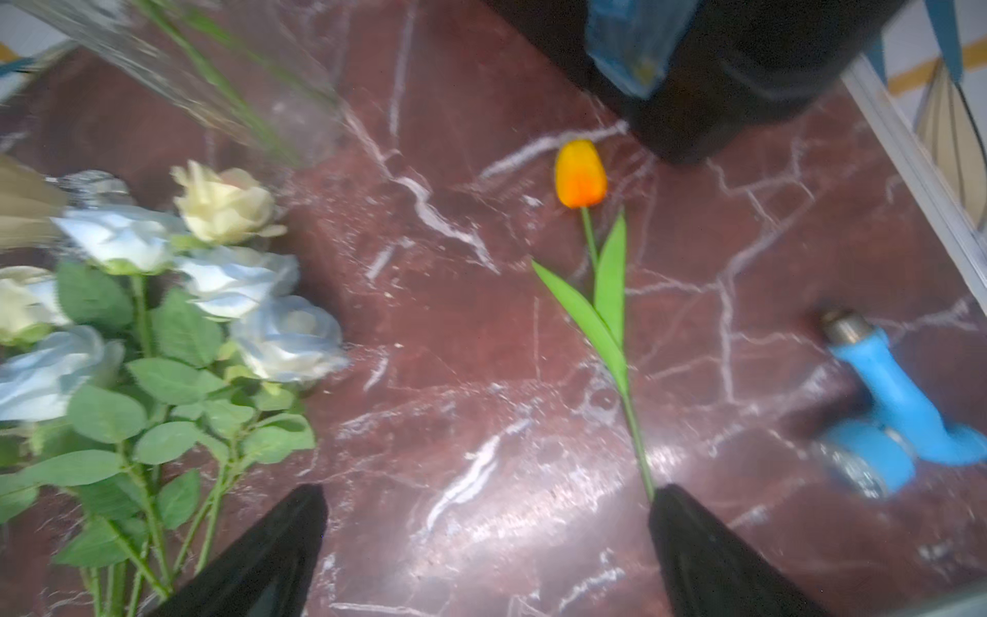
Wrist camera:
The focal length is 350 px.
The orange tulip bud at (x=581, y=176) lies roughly 8.2 in from the fingertips.
